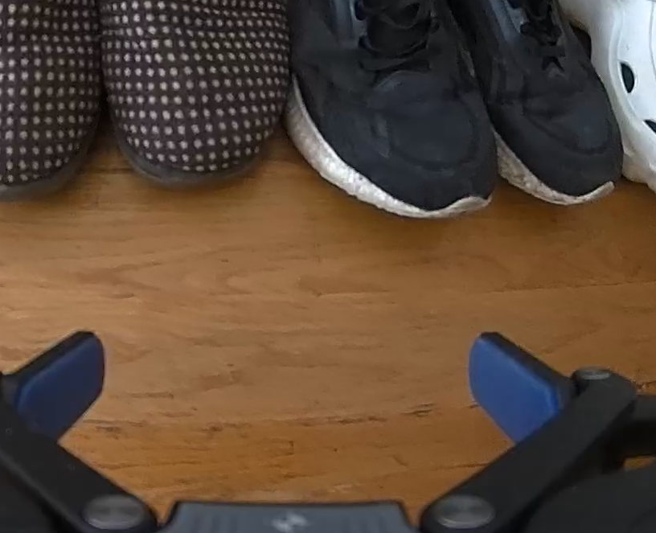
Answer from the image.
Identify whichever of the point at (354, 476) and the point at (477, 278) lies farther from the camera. the point at (477, 278)
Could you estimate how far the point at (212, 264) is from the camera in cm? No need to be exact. approximately 28 cm
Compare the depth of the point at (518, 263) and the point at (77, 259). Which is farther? the point at (518, 263)
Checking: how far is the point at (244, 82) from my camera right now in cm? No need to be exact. approximately 27 cm
